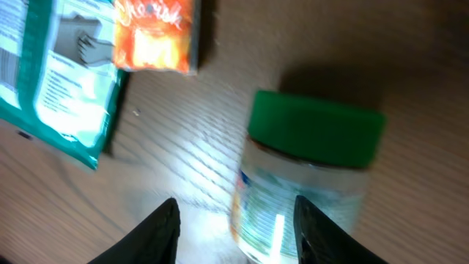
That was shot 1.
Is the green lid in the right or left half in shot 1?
right
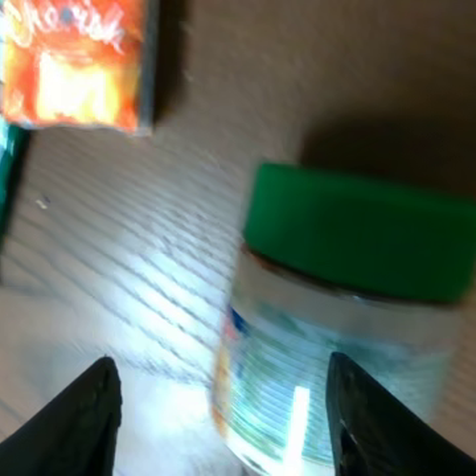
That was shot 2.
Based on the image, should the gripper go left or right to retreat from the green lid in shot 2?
left
